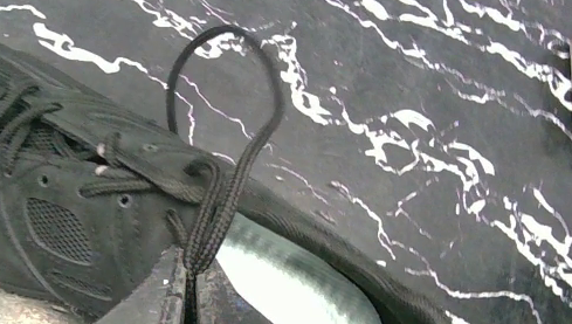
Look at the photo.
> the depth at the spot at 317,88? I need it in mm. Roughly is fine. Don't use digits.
Three hundred thirty-six millimetres
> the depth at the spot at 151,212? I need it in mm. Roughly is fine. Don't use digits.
One hundred fifty-nine millimetres
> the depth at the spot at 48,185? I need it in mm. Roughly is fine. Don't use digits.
One hundred sixty-one millimetres
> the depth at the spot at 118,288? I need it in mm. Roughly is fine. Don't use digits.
One hundred sixty-one millimetres
